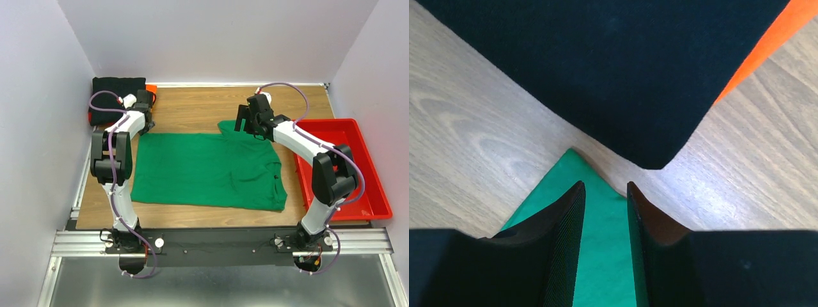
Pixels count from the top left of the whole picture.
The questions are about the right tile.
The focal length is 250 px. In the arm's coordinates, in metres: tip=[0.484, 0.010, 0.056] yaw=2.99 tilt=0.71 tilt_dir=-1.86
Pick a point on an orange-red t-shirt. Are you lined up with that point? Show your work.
Orange-red t-shirt: pixel (773, 45)
Spot straight below the gripper: (600, 173)
Gap right in the picture ≈ 0.093 m
Gap up in the picture ≈ 0.080 m
Picture right, in the arm's axes = (cos(yaw), sin(yaw)) = (cos(2.99), sin(2.99)) = (-0.989, 0.151)
Picture up, in the arm's axes = (-sin(yaw), cos(yaw)) = (-0.151, -0.989)
Move = gap right × picture right + gap up × picture up = 0.093 × (-0.989, 0.151) + 0.080 × (-0.151, -0.989) = (-0.104, -0.065) m
Goal = tip + move = (0.484, 0.010) + (-0.104, -0.065) = (0.380, -0.055) m
Distance to move = √((-0.104)² + (-0.065)²) = 0.123 m
Lined up (within 0.02 m)? 0.123 ≥ 0.02, so no
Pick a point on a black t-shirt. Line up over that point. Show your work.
Black t-shirt: pixel (601, 64)
Spot straight below the gripper: (600, 173)
Gap right in the picture ≈ -0.004 m
Gap up in the picture ≈ 0.061 m
Picture right, in the arm's axes = (cos(yaw), sin(yaw)) = (cos(2.99), sin(2.99)) = (-0.989, 0.151)
Picture up, in the arm's axes = (-sin(yaw), cos(yaw)) = (-0.151, -0.989)
Move = gap right × picture right + gap up × picture up = -0.004 × (-0.989, 0.151) + 0.061 × (-0.151, -0.989) = (-0.005, -0.061) m
Goal = tip + move = (0.484, 0.010) + (-0.005, -0.061) = (0.479, -0.051) m
Distance to move = √((-0.005)² + (-0.061)²) = 0.061 m
Lined up already (within 0.02 m)? 0.061 ≥ 0.02, so no
